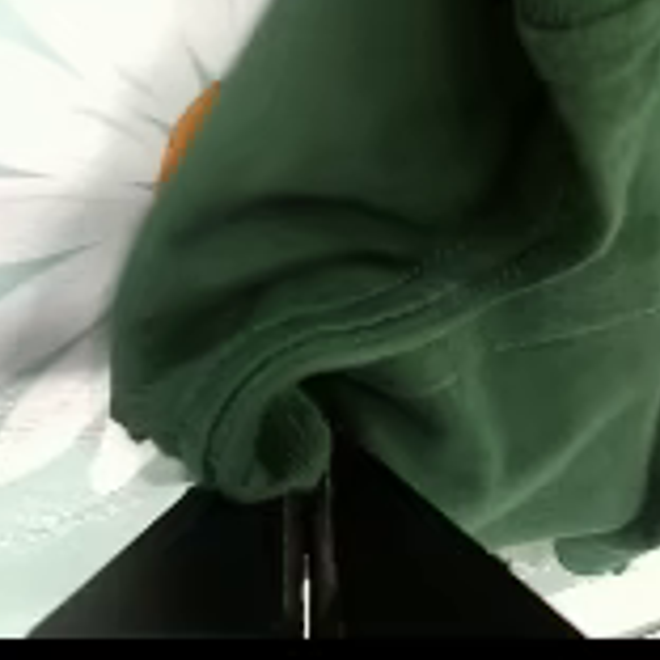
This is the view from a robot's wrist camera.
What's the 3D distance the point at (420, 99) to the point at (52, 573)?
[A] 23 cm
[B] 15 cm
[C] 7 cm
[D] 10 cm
[D]
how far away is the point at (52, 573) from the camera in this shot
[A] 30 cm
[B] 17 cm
[B]
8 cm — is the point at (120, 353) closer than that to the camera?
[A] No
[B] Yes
[A]
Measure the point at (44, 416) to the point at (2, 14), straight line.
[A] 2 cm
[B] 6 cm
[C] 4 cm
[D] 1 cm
[B]
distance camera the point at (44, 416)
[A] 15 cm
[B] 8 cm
[A]
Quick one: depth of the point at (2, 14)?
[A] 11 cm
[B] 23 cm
[A]
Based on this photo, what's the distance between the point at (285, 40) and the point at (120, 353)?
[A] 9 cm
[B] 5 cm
[B]
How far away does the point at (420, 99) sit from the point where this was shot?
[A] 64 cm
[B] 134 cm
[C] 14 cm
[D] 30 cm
[C]
